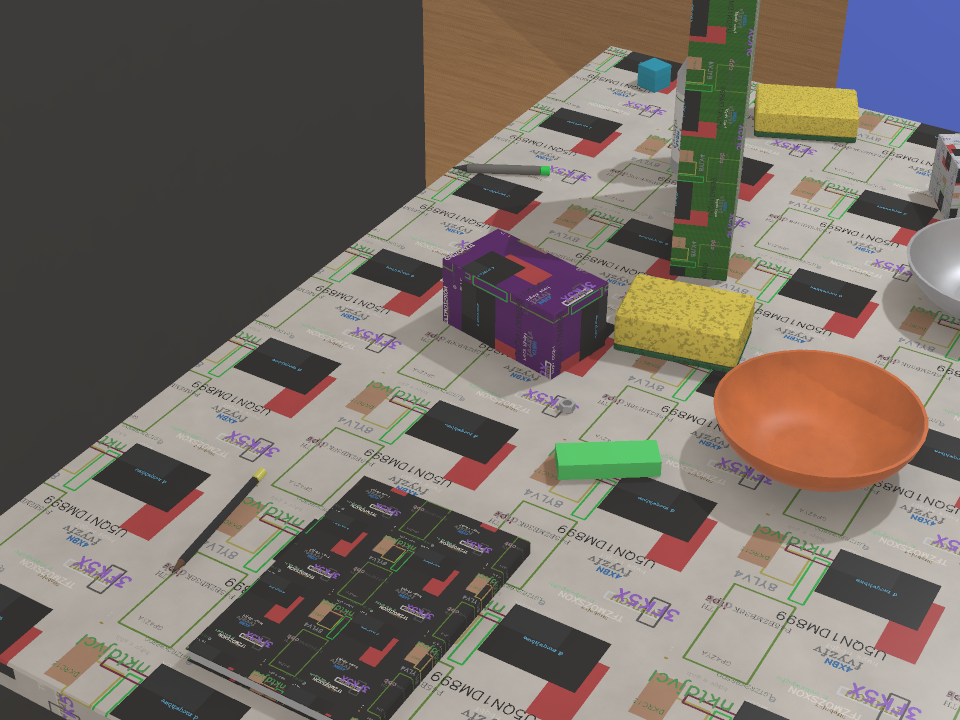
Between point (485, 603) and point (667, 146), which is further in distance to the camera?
point (667, 146)

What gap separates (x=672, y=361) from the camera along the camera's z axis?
1.48 metres

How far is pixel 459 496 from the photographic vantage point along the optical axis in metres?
1.32

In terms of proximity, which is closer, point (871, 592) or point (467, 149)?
point (871, 592)

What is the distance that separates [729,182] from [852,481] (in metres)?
0.37

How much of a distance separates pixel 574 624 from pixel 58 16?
0.82 metres

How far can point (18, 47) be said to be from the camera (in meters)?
1.56

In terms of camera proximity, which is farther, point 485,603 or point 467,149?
point 467,149

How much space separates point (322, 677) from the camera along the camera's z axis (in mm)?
1140

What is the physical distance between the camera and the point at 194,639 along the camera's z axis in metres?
1.19

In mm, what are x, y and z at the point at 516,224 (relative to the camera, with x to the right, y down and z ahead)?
(38, -141, 1678)

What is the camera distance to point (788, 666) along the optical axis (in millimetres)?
1167

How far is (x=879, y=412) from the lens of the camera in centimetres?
138.3

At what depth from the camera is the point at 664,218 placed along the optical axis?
1689 millimetres

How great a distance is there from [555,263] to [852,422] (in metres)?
0.30

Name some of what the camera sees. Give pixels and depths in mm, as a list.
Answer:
- pen [504, 169]: 1759 mm
- box [525, 302]: 1432 mm

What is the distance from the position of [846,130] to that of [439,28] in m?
2.21

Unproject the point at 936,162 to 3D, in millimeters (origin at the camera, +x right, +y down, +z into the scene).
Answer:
(483, -209, 1711)
